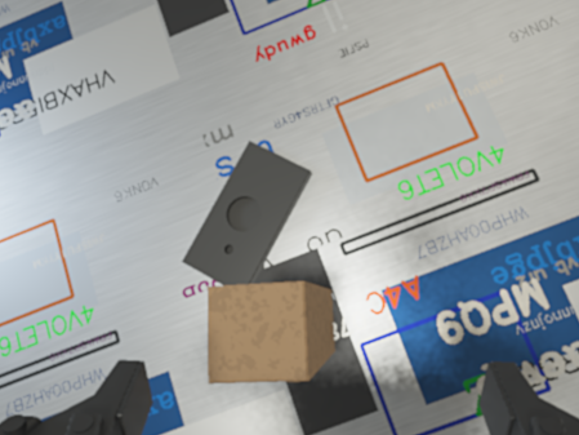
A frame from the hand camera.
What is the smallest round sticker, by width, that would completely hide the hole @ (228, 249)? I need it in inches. 0.2 in.
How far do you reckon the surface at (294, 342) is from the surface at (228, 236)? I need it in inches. 5.1 in.
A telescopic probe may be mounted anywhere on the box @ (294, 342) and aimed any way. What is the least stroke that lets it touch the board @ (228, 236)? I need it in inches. 0.5 in.
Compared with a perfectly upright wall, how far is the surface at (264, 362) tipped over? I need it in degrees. 90°.
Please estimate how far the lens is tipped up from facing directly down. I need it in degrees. 14°.
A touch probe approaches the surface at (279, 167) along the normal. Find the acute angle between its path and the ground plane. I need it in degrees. 90°.
